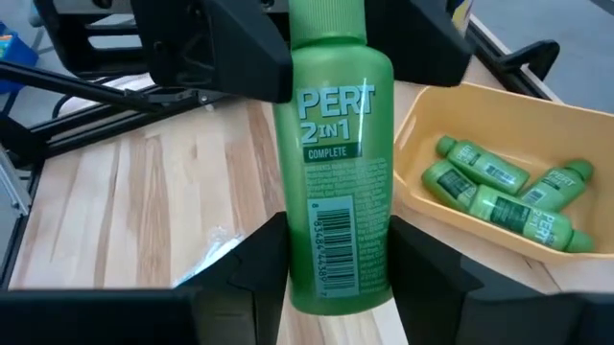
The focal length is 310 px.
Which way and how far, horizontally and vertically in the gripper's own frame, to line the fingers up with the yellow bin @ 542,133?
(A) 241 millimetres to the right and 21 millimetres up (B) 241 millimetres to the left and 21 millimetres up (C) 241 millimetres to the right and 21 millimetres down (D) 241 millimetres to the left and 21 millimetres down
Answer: (C)
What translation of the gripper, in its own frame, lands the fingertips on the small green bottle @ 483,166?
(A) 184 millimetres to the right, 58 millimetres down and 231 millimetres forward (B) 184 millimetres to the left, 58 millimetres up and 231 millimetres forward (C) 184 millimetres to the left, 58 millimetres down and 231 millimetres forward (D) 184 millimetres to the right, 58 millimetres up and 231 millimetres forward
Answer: (A)
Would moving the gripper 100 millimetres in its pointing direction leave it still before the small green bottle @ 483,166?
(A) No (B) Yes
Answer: (B)
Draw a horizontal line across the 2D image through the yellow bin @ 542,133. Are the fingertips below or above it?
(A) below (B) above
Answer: (A)
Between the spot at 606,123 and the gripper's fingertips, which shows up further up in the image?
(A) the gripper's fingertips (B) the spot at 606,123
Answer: (B)
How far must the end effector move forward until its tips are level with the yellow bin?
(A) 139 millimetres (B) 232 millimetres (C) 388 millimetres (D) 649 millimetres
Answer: (B)
